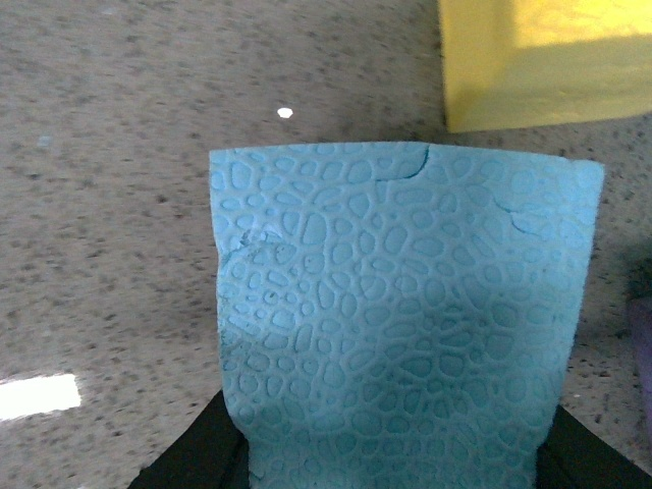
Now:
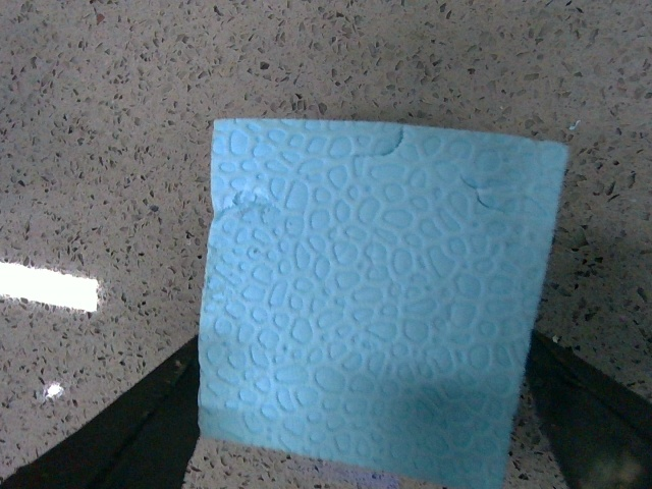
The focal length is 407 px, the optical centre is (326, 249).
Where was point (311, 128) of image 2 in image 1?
moved
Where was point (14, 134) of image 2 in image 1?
out of view
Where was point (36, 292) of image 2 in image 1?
out of view
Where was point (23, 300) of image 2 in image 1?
out of view
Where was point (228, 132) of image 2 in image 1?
moved
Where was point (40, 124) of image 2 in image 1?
out of view
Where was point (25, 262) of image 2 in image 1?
out of view
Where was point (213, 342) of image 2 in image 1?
moved
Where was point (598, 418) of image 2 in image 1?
on the gripper
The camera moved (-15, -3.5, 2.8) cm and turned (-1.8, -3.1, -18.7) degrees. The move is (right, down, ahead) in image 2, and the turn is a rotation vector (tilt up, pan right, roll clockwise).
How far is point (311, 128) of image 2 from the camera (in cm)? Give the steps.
In image 1: it moved, so can't triangulate
Depth by eye ≈ 6.7 cm
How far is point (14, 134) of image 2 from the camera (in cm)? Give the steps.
In image 1: out of view, so can't triangulate
Depth by eye ≈ 14.5 cm
